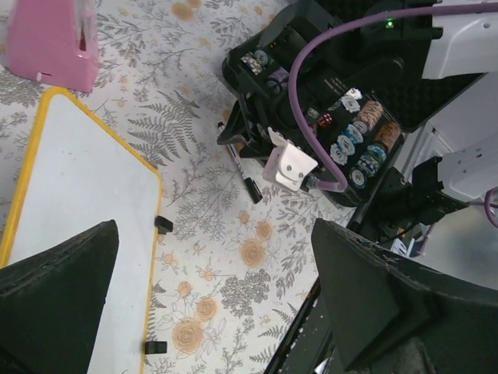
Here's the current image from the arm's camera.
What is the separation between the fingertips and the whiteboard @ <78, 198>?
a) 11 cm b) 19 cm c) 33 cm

b)

